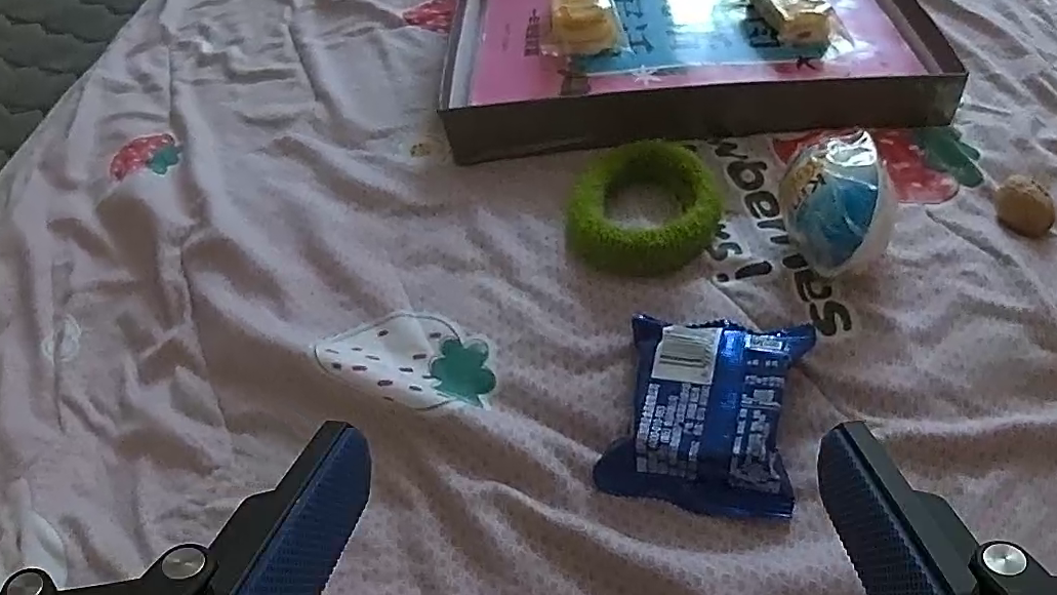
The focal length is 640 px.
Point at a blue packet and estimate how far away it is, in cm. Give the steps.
Pixel: (709, 384)
Opposite edges: (691, 510), (714, 321)
Apparent span = √((714 − 691)² + (510 − 321)²) = 190 px
Physical span ≈ 6.8 cm
Distance = focal length × physical span ÷ apparent span = 640 × 6.8 ÷ 190 = 22.9 cm
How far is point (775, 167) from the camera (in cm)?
31.6
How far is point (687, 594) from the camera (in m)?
0.18
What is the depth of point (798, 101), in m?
0.32
